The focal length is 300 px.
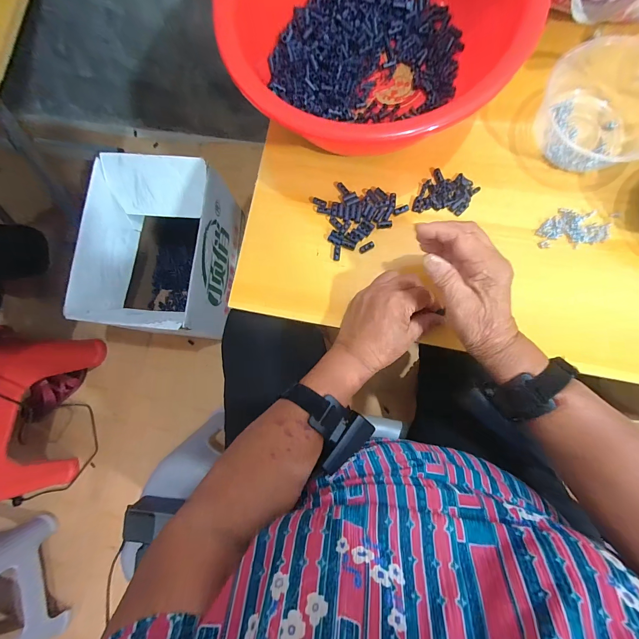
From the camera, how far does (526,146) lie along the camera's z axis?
380 mm

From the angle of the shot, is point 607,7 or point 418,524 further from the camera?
point 607,7

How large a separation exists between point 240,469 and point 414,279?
0.857 feet

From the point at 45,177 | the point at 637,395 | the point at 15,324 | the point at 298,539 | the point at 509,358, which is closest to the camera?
the point at 298,539

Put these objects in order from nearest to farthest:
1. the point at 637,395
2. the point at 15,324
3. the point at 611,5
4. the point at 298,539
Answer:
1. the point at 298,539
2. the point at 611,5
3. the point at 637,395
4. the point at 15,324

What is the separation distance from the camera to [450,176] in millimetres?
387

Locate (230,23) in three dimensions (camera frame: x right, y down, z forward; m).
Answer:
(-0.094, -0.312, 0.320)

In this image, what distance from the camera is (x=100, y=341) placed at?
97.7 centimetres

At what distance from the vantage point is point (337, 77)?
39.5 centimetres

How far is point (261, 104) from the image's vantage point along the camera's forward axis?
30.6 centimetres

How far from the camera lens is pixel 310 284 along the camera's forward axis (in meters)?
0.392

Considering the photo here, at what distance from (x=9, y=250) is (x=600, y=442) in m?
1.159

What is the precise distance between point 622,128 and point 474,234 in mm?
292

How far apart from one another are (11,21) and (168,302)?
2.035 ft

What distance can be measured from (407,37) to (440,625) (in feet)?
1.930

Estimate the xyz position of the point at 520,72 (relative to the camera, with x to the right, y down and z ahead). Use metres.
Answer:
(0.256, -0.315, 0.387)

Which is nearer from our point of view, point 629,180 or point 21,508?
point 629,180

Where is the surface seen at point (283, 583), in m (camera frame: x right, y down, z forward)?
(-0.021, 0.156, 0.180)

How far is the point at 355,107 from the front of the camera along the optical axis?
15.74 inches

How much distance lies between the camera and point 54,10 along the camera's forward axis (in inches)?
25.56

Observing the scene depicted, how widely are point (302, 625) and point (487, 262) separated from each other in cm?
28.3

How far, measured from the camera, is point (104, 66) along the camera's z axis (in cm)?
80.5

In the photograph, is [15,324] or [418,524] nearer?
[418,524]
